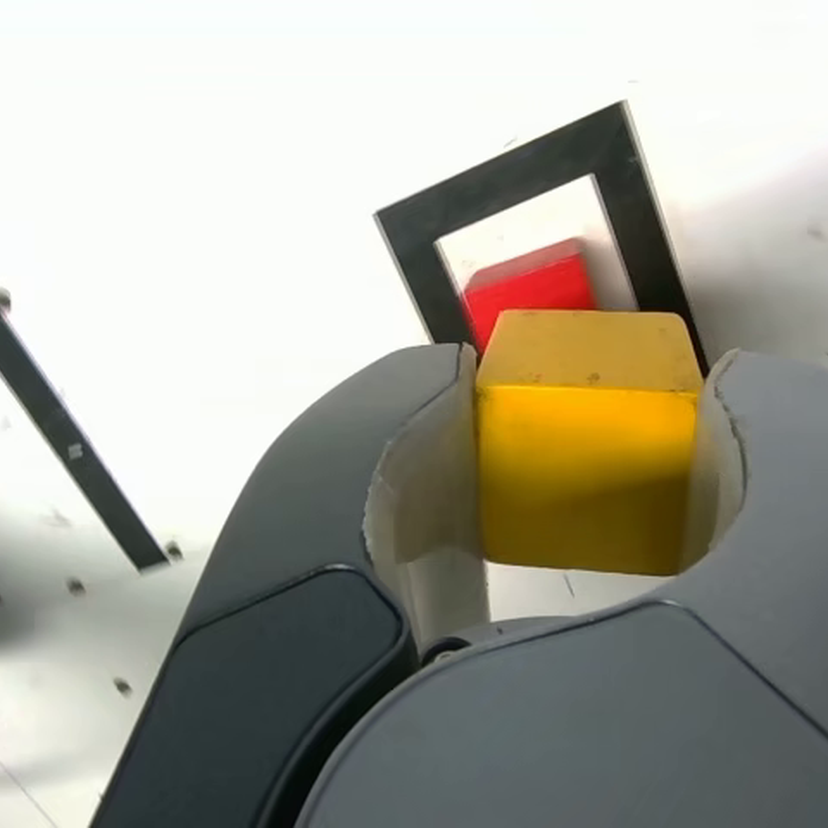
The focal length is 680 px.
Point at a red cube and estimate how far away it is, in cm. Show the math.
Pixel: (528, 290)
Endpoints: (467, 316), (589, 269)
Span in pixels = √((589 − 467)² + (316 − 269)²) = 131 px
Physical span ≈ 4.3 cm
Depth = focal length × physical span / span in pixels = 680 × 4.3 / 131 = 22.3 cm
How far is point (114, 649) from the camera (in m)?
0.358
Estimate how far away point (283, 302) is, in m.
0.271
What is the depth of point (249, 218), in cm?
26.0
